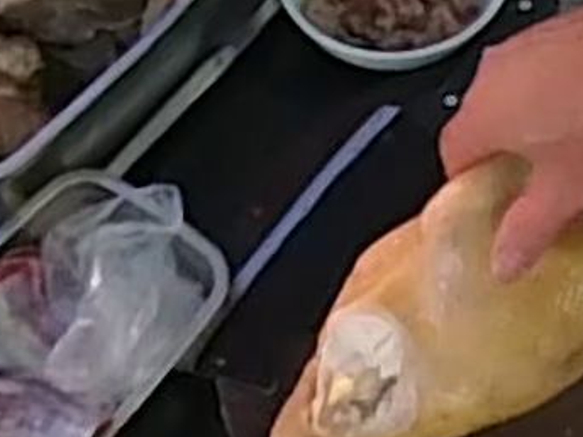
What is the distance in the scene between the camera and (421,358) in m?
0.627

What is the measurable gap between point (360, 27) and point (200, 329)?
0.224 meters

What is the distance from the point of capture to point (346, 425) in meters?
0.638

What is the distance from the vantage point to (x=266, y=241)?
730 mm

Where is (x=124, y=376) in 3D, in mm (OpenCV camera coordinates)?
(-86, 81, 677)

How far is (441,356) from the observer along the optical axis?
0.620 meters

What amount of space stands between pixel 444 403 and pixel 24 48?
0.331 m

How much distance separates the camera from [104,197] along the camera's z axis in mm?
741

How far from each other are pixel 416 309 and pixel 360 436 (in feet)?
0.231

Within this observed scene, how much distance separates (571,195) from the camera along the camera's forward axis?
0.564m

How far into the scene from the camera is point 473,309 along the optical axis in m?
0.609

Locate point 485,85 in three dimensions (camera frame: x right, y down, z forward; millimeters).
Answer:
(87, -59, 574)

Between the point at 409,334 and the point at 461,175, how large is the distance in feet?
0.267

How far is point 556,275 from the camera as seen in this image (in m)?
0.617

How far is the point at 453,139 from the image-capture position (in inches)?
23.93

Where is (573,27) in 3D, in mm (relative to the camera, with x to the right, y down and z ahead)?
(121, -81, 547)
